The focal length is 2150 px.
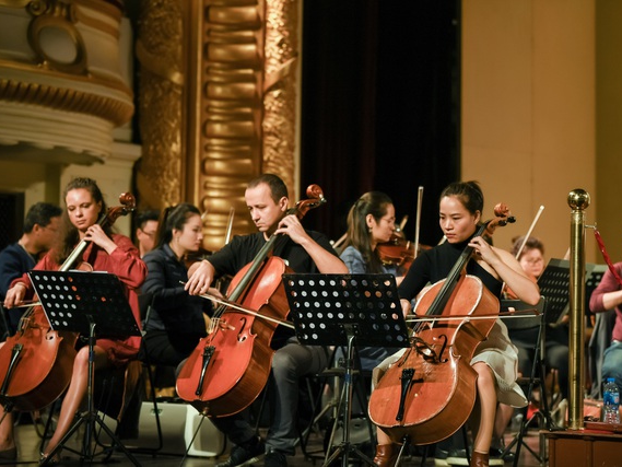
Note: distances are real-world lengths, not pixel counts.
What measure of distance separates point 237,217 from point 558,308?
538 cm

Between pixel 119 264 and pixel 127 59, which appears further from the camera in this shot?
pixel 127 59

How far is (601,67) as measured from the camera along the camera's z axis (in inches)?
874

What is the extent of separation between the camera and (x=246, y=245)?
10.1 meters

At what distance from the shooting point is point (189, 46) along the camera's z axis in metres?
17.0

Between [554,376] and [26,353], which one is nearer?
[26,353]

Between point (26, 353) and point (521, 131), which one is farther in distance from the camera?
point (521, 131)

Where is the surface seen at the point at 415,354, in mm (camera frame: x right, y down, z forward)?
(417, 482, 8547)

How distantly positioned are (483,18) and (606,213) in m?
2.76

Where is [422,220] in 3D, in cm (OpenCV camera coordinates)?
(100, -12, 1927)

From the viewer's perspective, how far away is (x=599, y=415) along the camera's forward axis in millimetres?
10804

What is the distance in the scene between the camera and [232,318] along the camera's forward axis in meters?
9.06

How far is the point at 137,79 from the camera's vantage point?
17.0m

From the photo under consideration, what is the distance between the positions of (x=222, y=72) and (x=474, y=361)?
834cm

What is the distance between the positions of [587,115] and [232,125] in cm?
613

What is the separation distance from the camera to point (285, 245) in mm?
10009

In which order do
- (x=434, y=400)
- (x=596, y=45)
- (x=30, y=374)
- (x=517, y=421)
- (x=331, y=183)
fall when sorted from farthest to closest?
(x=596, y=45) → (x=331, y=183) → (x=517, y=421) → (x=30, y=374) → (x=434, y=400)

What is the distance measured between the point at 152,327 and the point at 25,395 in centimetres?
218

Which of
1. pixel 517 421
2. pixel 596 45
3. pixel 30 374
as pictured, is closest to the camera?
pixel 30 374

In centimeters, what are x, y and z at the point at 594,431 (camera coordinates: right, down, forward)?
(110, 77, 840)

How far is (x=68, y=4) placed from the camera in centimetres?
1377

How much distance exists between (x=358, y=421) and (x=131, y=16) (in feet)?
22.5

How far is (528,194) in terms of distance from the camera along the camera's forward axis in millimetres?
21083
